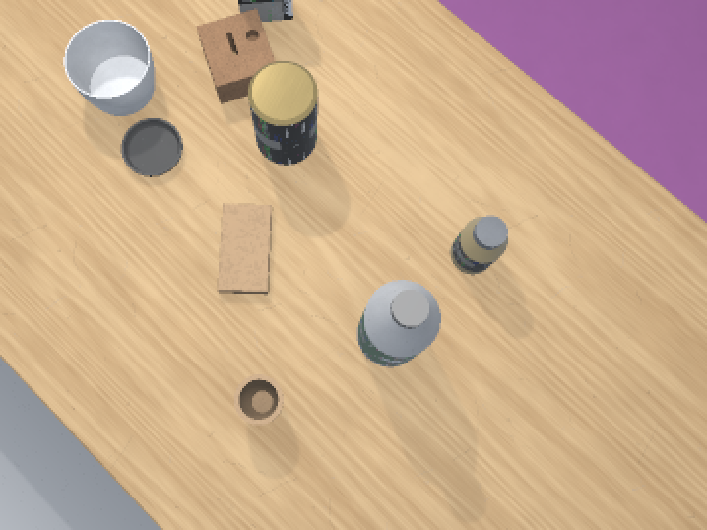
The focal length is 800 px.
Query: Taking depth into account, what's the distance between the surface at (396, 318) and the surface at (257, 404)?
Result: 22.5 cm
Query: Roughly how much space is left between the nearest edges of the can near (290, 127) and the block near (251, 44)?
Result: 2.7 cm
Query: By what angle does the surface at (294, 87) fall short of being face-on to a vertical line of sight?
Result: 0 deg
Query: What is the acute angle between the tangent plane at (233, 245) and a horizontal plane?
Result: 0 deg
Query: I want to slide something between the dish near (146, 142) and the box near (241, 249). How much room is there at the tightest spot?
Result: 6.8 cm
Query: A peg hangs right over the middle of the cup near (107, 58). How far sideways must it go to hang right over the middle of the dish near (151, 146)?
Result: 8.4 cm
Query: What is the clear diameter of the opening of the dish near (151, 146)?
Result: 6.0 cm
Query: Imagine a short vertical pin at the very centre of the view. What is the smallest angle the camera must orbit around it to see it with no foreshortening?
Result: 78 deg
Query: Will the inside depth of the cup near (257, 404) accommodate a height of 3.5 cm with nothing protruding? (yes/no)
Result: yes
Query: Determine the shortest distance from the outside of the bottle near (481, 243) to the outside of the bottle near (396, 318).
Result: 6.7 cm
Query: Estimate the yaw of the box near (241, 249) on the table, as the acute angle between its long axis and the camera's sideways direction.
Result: 89 deg
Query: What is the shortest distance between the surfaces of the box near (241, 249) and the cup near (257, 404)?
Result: 8.8 cm
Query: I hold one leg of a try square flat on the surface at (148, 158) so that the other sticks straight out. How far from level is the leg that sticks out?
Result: 89 deg
